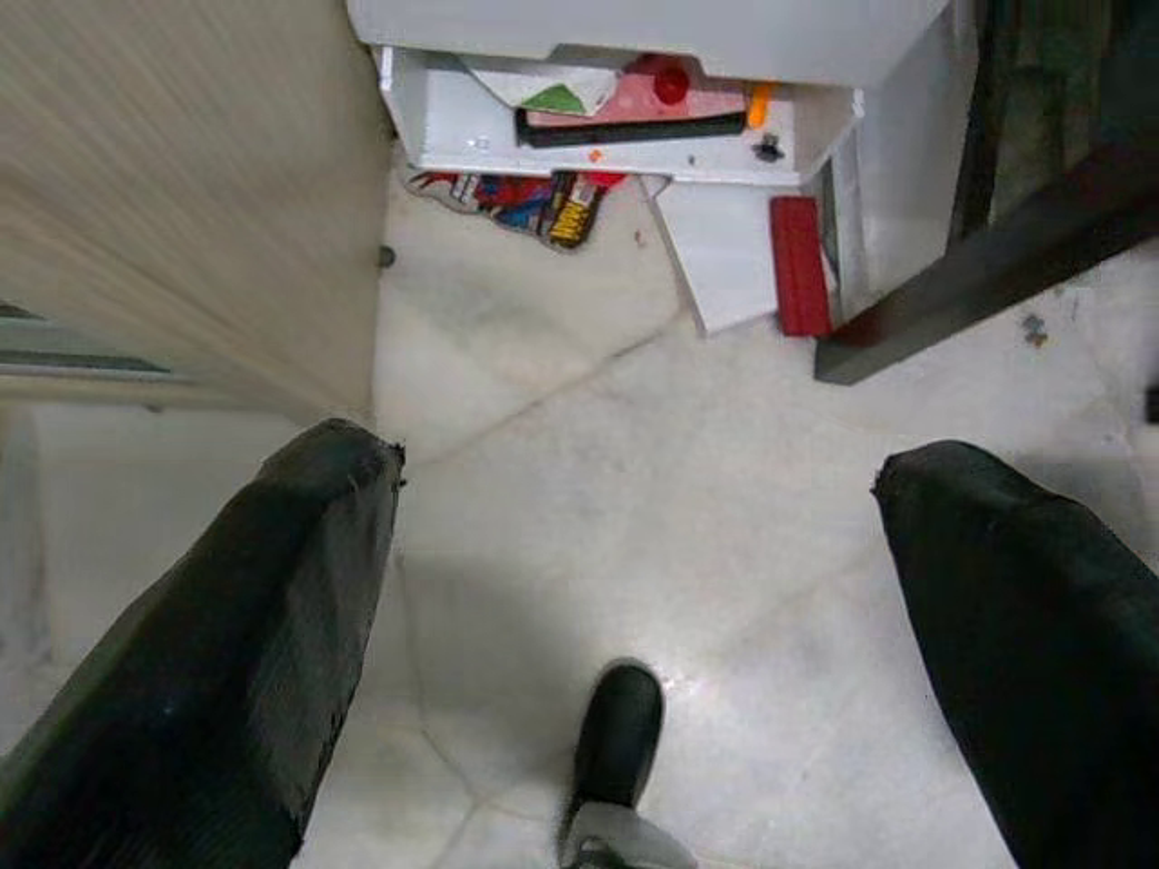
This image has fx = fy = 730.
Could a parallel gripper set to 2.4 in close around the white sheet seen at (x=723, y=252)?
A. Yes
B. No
B
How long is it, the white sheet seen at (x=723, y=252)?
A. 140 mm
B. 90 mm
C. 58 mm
A
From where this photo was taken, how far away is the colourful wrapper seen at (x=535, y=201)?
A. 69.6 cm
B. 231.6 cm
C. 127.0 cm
A
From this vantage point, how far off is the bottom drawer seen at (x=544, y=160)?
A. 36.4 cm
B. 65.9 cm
B
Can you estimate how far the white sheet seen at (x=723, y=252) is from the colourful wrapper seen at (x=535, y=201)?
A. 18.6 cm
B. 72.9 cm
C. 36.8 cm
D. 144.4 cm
A
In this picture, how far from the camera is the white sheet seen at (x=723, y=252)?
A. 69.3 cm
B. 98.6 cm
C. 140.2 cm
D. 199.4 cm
A
